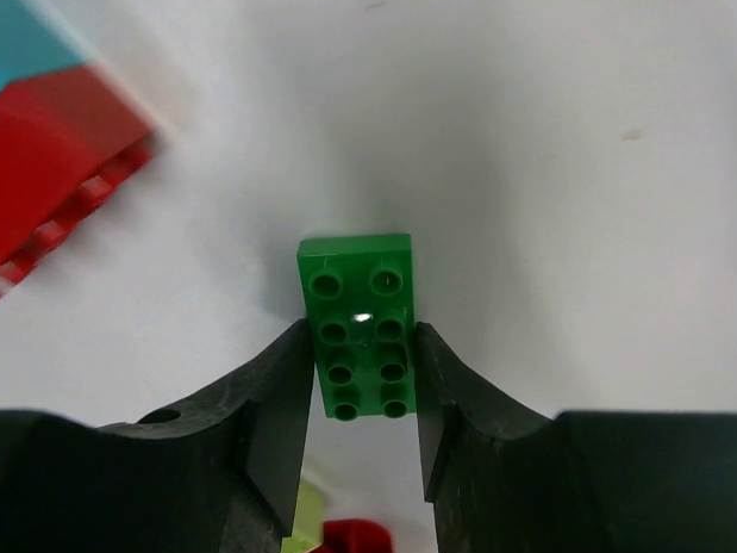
depth from camera for pixel (450,535) -> 0.071 m.
Is distance camera to pixel (495,390) smaller than 0.2 m? Yes or no? -> Yes.
Next, the distance between pixel (413,172) and pixel (450,535). -> 0.087 m.
pixel (206,360) vs pixel (413,172), which is further away -> Pixel (206,360).
Looking at this photo, what's the depth of pixel (123,120)? -> 0.109 m.
What is the distance between the camera and pixel (526,223)? -> 0.135 m.
